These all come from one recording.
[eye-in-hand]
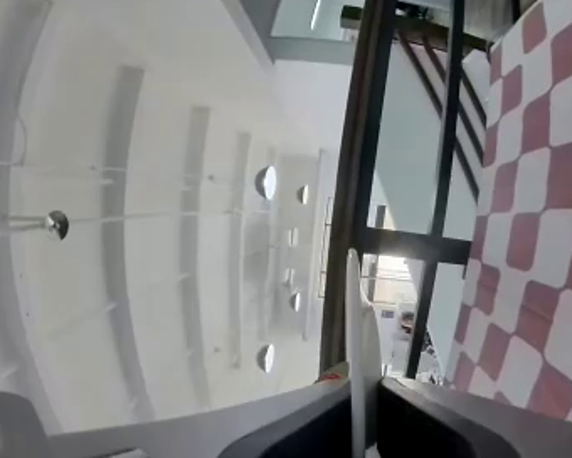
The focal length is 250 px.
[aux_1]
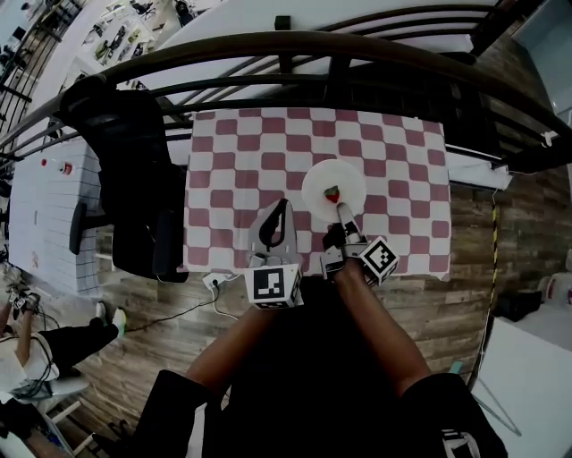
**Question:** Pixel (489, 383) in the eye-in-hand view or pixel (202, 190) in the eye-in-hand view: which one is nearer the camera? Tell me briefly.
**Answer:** Pixel (489, 383) in the eye-in-hand view, I think.

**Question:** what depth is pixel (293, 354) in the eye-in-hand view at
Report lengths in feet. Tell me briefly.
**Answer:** I'd say 19.7 feet.

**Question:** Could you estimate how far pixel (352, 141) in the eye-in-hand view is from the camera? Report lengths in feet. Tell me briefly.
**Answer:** 1.7 feet, roughly.

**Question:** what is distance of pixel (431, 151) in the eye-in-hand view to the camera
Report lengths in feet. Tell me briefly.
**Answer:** Pixel (431, 151) in the eye-in-hand view sits about 5.8 feet away.

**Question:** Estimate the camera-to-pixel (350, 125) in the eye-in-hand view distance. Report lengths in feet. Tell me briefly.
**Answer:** Approximately 1.7 feet.

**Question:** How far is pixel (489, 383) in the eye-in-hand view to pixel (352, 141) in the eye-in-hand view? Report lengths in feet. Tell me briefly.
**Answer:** Roughly 1.7 feet in a straight line.

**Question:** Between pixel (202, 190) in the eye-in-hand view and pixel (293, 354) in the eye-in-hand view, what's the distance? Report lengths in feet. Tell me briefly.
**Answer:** 13.9 feet

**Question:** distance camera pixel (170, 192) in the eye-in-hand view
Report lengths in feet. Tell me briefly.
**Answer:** About 12.7 feet from the camera.

